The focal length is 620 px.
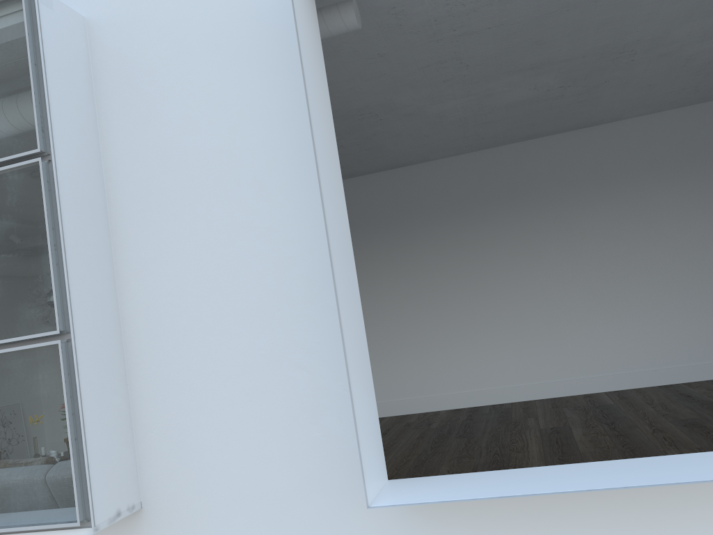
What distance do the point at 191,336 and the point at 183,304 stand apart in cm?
15

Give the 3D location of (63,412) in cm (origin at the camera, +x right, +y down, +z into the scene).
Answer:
(-872, 432, 1839)

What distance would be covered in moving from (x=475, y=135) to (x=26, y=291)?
1751 cm

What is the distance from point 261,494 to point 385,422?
202 inches

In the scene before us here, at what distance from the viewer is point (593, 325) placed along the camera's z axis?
7.52 metres

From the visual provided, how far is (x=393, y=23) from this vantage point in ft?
13.8

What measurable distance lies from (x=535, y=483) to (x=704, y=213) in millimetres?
6310

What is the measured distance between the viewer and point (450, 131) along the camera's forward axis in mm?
6928

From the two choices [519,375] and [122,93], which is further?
[519,375]

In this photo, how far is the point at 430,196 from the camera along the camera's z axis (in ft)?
26.6

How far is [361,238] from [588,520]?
618 centimetres

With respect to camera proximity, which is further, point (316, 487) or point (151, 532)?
point (151, 532)

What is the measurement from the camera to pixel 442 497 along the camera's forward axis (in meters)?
2.19

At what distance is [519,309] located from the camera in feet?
25.4

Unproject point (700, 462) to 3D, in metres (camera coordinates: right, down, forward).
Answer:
(1.19, 0.67, 2.13)

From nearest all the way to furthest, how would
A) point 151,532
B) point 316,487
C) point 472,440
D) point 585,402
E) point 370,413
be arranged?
1. point 370,413
2. point 316,487
3. point 151,532
4. point 472,440
5. point 585,402

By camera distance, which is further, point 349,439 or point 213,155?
point 213,155

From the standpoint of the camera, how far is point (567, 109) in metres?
6.78

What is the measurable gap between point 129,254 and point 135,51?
97 centimetres

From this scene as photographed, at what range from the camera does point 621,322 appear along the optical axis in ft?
24.4

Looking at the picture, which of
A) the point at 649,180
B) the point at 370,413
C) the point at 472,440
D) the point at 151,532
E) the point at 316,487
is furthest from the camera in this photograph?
the point at 649,180

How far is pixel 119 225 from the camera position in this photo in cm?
293

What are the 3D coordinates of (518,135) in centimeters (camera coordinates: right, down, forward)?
(198, -161, 754)
